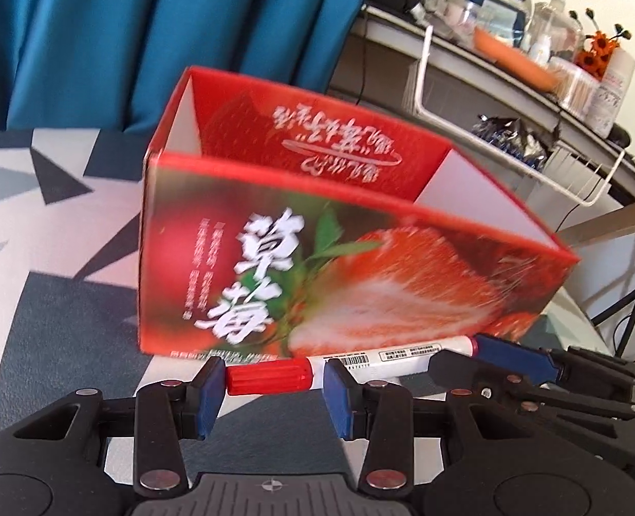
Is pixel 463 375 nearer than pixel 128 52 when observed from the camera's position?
Yes

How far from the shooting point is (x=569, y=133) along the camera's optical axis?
1.515 feet

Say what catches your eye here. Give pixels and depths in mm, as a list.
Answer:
- strawberry box (332, 258): 194 mm
- marker (383, 358): 175 mm

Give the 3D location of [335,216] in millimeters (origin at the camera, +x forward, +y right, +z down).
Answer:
(180, 8, -19)

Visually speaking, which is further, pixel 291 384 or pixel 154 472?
pixel 291 384

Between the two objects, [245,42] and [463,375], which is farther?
[245,42]

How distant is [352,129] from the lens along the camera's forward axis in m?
0.385

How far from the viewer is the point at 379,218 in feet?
0.609

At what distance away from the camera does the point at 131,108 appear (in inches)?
16.27

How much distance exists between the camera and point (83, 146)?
1.243 ft

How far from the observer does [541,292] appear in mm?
261

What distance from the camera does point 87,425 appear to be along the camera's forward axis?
6.7 cm

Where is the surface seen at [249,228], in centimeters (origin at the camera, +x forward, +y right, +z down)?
(17.4, -3.1, -1.3)

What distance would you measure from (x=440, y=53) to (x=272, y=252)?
1.359ft

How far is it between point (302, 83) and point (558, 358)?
0.406 m

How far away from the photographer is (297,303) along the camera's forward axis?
0.209 meters

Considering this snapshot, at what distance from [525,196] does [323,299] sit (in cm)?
108.6

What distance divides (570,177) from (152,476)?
3.895ft
